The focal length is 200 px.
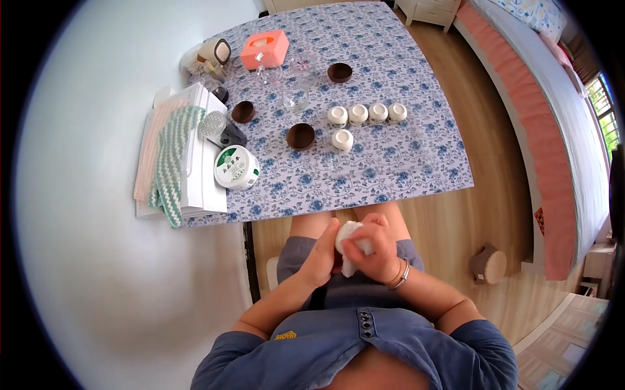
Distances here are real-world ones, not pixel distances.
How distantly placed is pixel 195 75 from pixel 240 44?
0.197 meters

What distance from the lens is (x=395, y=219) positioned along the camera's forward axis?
42.7 centimetres

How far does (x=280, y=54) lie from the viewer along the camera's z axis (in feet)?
1.462

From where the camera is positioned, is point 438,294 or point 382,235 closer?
point 382,235

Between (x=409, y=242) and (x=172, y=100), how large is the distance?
64.6 cm

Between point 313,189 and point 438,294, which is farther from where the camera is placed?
point 313,189

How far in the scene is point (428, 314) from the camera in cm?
26.8

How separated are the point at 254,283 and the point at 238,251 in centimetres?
23.3

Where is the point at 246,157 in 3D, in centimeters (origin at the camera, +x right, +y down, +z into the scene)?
(-15.7, -7.9, 38.9)

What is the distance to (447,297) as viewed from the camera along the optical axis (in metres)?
0.258

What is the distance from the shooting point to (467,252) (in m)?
0.889

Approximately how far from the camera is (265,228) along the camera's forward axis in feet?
3.338

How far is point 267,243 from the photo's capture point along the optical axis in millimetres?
1036

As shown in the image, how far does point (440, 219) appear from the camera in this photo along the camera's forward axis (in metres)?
0.932

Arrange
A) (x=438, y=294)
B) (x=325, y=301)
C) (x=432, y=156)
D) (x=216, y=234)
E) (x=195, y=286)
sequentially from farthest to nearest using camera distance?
(x=216, y=234) → (x=195, y=286) → (x=432, y=156) → (x=325, y=301) → (x=438, y=294)

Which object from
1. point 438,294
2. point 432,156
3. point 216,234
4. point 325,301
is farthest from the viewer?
point 216,234

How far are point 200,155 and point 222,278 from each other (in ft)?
1.839

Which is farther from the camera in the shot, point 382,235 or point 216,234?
point 216,234

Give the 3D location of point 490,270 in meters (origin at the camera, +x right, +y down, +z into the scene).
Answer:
(0.938, 0.415, 0.747)

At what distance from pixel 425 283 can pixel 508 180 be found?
141.9cm

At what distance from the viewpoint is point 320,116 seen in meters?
0.442

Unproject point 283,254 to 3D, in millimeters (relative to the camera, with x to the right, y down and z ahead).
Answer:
(-92, 140, 462)

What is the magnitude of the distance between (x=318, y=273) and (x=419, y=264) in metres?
0.262
